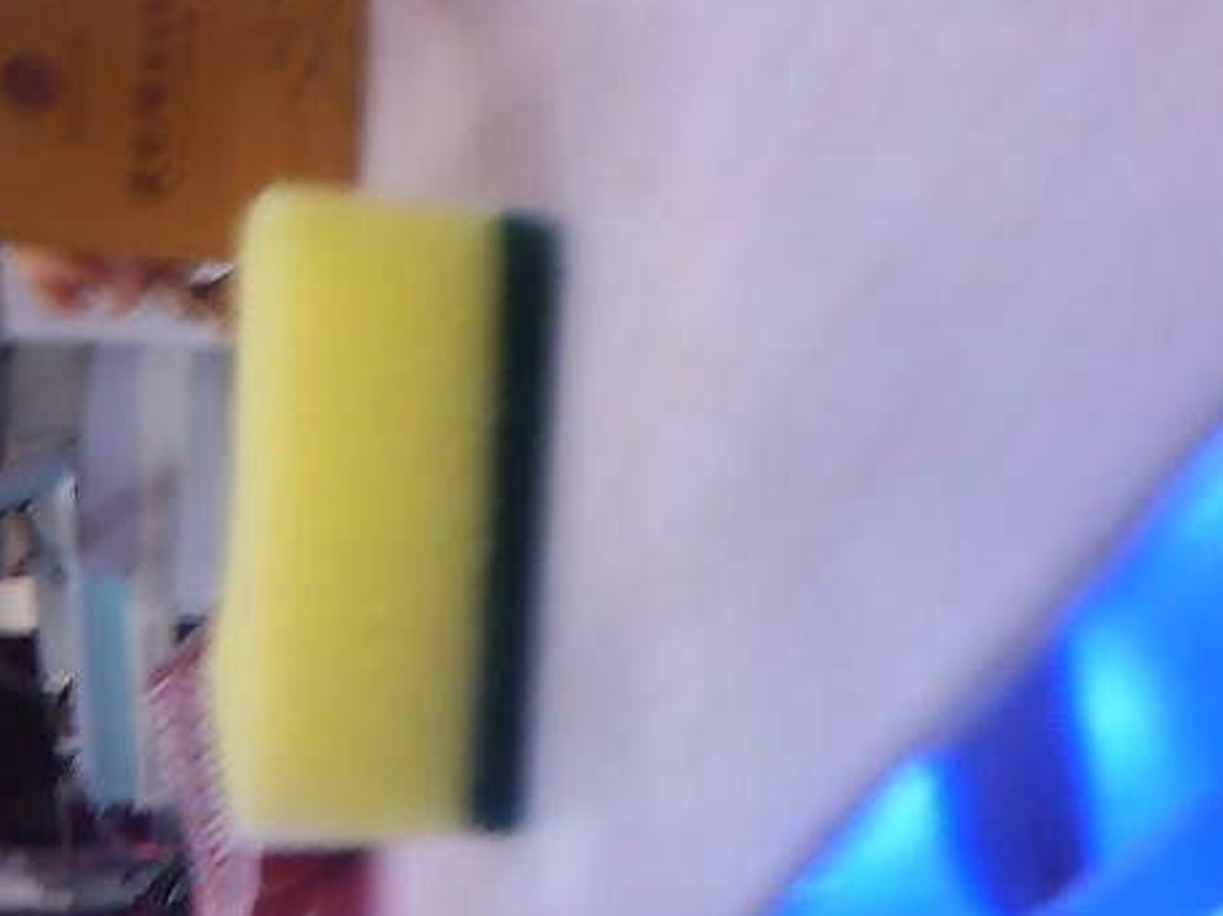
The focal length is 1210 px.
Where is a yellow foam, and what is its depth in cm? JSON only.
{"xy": [349, 628], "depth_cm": 13.4}
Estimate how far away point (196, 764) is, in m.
0.272
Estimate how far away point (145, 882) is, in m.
1.151
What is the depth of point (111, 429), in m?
0.644
